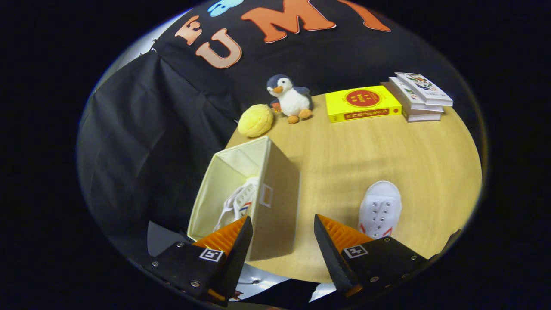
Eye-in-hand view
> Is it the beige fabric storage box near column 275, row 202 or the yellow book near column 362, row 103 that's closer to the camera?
the beige fabric storage box
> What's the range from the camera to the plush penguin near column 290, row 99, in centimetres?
48.0 cm
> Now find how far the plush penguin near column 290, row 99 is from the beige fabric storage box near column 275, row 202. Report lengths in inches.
16.7 in
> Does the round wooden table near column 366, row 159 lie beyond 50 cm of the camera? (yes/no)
no
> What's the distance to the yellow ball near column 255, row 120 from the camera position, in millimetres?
541 mm
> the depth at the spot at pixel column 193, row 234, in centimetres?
22.3 cm
